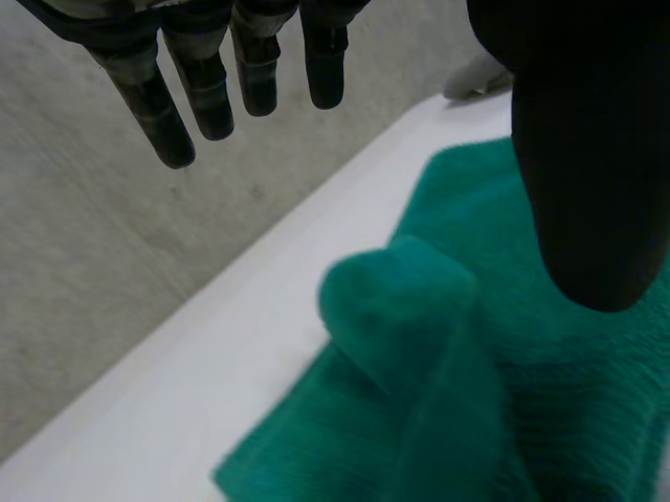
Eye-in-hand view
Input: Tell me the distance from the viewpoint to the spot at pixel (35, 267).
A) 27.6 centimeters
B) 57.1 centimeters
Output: B
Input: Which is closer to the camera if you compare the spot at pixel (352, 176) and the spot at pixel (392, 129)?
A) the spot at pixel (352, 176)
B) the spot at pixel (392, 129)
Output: A
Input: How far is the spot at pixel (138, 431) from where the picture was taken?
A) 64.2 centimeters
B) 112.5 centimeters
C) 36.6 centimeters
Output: C
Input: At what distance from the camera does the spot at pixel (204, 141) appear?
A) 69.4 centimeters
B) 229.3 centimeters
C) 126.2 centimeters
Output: A
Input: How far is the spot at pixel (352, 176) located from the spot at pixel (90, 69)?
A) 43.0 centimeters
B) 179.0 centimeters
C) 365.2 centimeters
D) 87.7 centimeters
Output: A
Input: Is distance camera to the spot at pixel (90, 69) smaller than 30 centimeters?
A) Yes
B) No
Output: B
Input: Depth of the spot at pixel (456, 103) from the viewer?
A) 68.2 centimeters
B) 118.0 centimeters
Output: A
